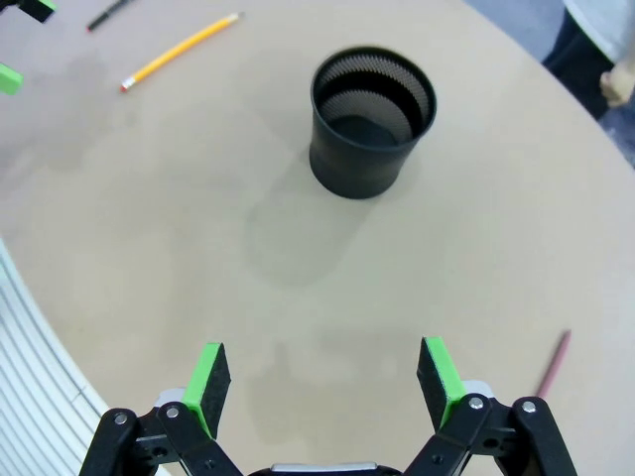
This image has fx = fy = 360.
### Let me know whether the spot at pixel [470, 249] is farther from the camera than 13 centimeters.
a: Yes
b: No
a: Yes

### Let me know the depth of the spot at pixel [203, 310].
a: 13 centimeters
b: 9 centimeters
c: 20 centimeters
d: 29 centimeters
d: 29 centimeters

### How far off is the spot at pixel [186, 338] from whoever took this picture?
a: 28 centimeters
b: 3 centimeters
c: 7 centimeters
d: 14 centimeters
a: 28 centimeters

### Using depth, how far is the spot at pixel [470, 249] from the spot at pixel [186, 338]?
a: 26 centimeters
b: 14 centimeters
a: 26 centimeters

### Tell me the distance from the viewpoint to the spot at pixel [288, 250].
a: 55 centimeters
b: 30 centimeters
b: 30 centimeters

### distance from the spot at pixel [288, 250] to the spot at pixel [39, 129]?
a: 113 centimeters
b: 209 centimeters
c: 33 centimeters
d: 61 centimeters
c: 33 centimeters

